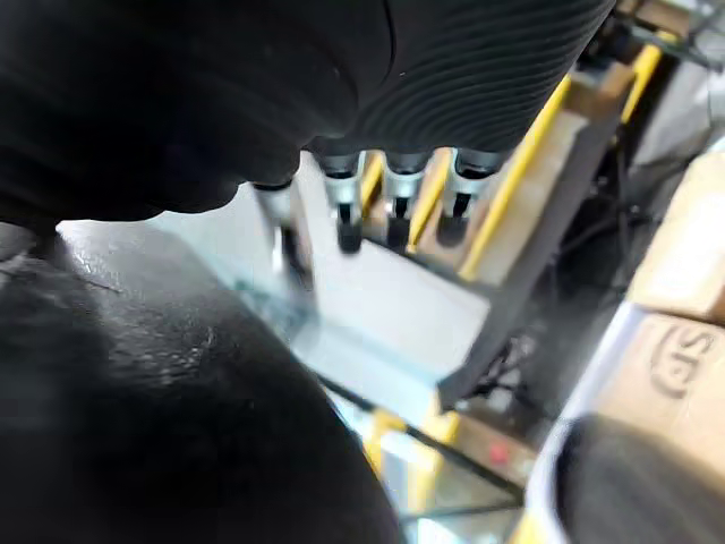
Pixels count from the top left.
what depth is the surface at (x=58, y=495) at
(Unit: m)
The surface at (x=58, y=495) sits about 0.041 m away.

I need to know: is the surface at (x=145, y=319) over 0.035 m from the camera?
Yes.

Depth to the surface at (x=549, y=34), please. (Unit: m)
Its depth is about 0.061 m.

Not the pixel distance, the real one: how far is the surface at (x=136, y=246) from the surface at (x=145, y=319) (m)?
I'd say 0.025 m.

